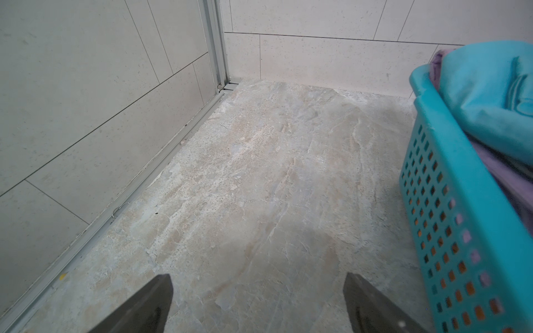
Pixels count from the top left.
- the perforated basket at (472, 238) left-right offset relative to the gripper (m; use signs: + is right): 0.108
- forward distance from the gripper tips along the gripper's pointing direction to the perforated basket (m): 0.008
